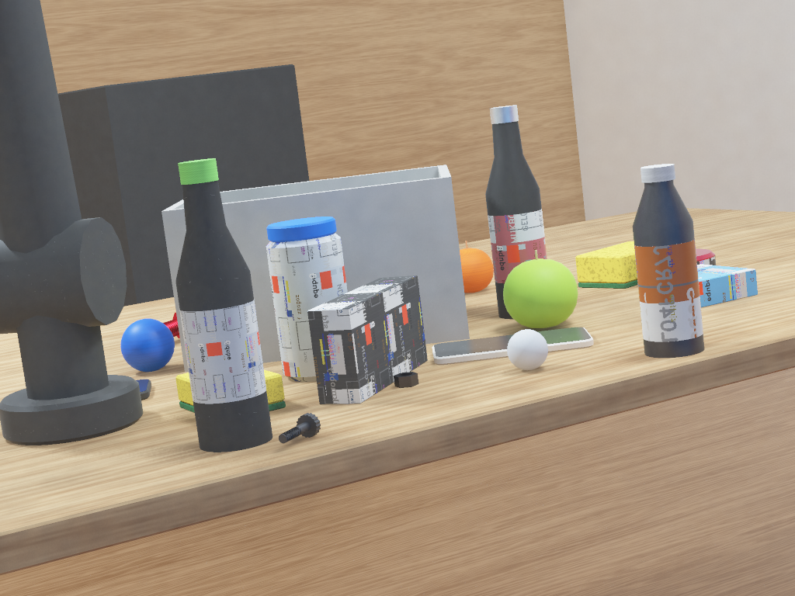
how far away is the ball located at (147,344) from the camera in this shot
Answer in a sentence. Answer: The ball located at (147,344) sits 1.53 m from the camera.
Checking: how far is the nut located at (406,379) from my camera right now? Answer in a sentence. Answer: Relative to the camera, the nut located at (406,379) sits at a depth of 1.32 m.
How far away from the viewer does the bottle located at (512,202) sit? Answer in a sentence. Answer: The bottle located at (512,202) has a depth from the camera of 1.58 m.
The spot at pixel (228,484) — depth? Answer in a sentence. Answer: Along the camera's viewing axis, the spot at pixel (228,484) is 1.09 m out.
Does the spot at pixel (389,303) sit beyond the 1.8 m mark from the camera? Answer: No
Which is nearer in depth, the spot at pixel (431,342) or the spot at pixel (592,135)? Answer in a sentence. Answer: Out of the spot at pixel (431,342) and the spot at pixel (592,135), closest to the camera is the spot at pixel (431,342).
Please estimate how far the nut located at (406,379) lies from the bottle located at (512,202). Answer in a sentence. Answer: In the real scene, the nut located at (406,379) and the bottle located at (512,202) are separated by 0.34 m, point to point.
What is the distance between the camera and the spot at pixel (548,312)? Answer in a sentence. Answer: Looking through the camera, the spot at pixel (548,312) is about 1.50 m away.
